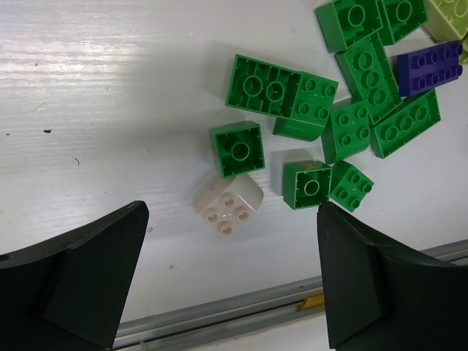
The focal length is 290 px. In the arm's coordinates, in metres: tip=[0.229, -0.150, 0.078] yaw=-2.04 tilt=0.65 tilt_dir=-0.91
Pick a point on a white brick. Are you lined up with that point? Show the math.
White brick: pixel (228, 204)
Where the gripper would land if lowered straight down: (197, 173)
Gap right in the image ≈ 0.018 m
Gap up in the image ≈ -0.019 m
Image right, in the arm's axes = (cos(yaw), sin(yaw)) = (cos(-2.04), sin(-2.04)) = (-0.452, -0.892)
Image up, in the arm's axes = (-sin(yaw), cos(yaw)) = (0.892, -0.452)
Move = gap right × image right + gap up × image up = 0.018 × (-0.452, -0.892) + (-0.019) × (0.892, -0.452) = (-0.025, -0.007) m
Target = tip + move = (0.229, -0.150) + (-0.025, -0.007) = (0.204, -0.157) m
Length of the move = √((-0.025)² + (-0.007)²) = 0.026 m
Lined up (within 0.02 m)? 0.026 ≥ 0.02, so no
